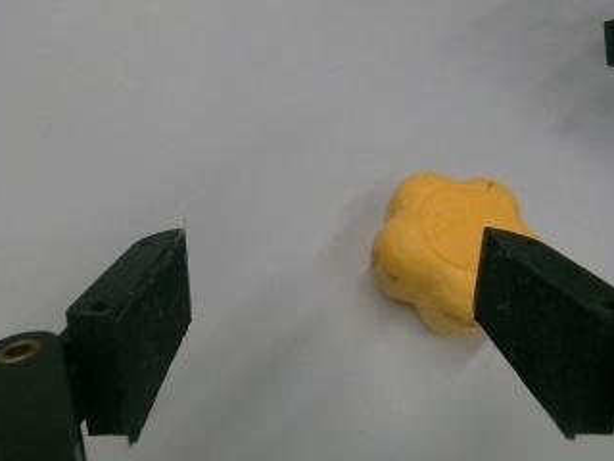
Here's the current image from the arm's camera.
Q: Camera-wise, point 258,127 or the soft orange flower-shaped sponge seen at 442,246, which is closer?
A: Going with the soft orange flower-shaped sponge seen at 442,246.
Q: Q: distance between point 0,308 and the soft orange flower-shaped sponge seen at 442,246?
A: 172 millimetres or so.
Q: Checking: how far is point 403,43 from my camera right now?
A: That's 274 millimetres.
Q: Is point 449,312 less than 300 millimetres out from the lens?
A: yes
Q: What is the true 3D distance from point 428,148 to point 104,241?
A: I'd say 167 millimetres.
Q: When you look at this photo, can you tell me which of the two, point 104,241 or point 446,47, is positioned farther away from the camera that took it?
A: That would be point 446,47.
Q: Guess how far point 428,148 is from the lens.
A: Depth: 224 millimetres.
